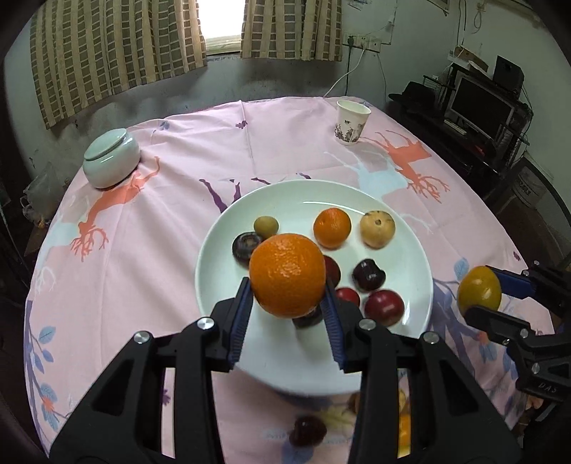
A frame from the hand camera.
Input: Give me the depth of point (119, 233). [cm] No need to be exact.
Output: 26
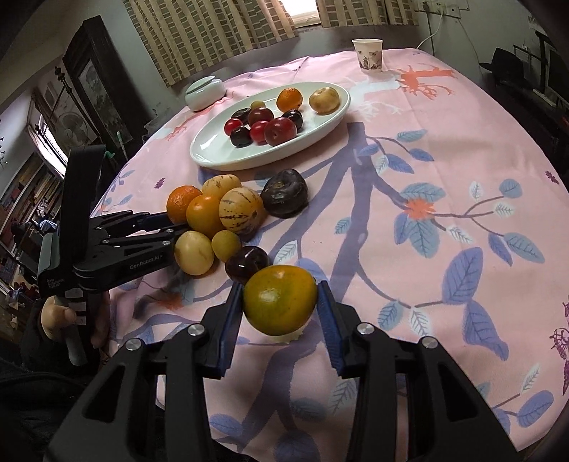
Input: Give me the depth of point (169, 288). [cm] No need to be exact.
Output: 19
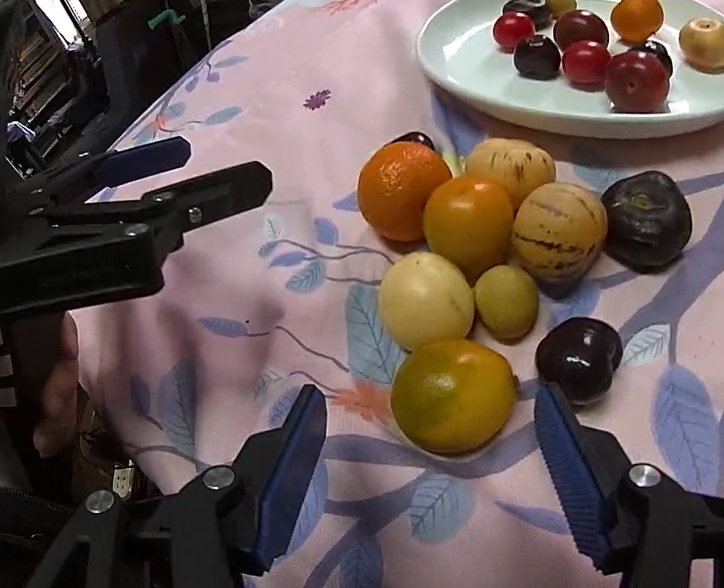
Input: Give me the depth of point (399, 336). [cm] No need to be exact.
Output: 16
